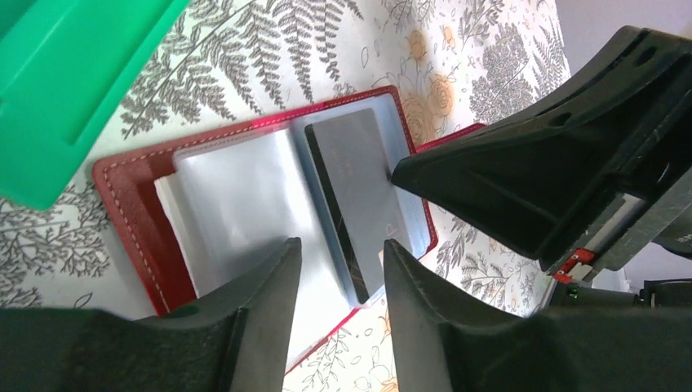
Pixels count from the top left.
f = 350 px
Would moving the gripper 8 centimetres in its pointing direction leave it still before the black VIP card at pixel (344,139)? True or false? False
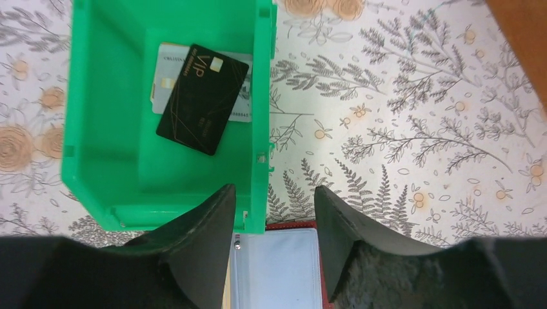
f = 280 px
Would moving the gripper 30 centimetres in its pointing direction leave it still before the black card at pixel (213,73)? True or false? False
